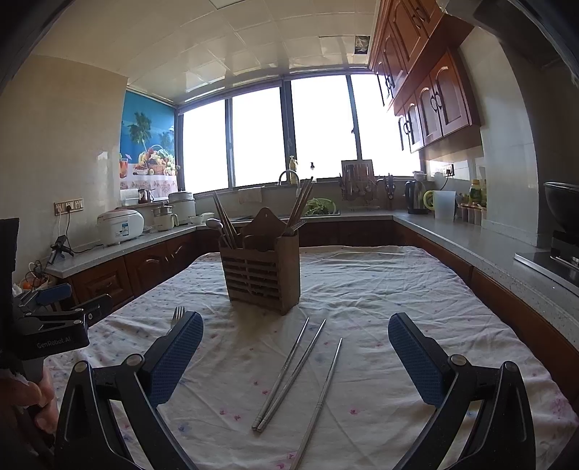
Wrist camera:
What's the camera depth reading for the slatted wooden utensil holder at x=261, y=275? No need to be exact.

0.4 m

From this vantage point, how far off is the white rice cooker at x=120, y=227? No need to be exact.

1.1 m

How far is the point at x=180, y=154 from me, looking through this camera? No need to be exact.

2.2 m

Note to self: check how much farther the point at x=189, y=172 is from the camera than the point at x=160, y=122. No need to be exact.

0.5 m

